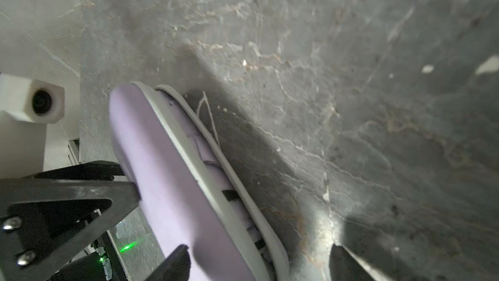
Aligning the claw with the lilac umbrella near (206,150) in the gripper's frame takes 1.6 inches left and 1.0 inches up.
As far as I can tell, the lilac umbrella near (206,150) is 5.1 inches from the camera.
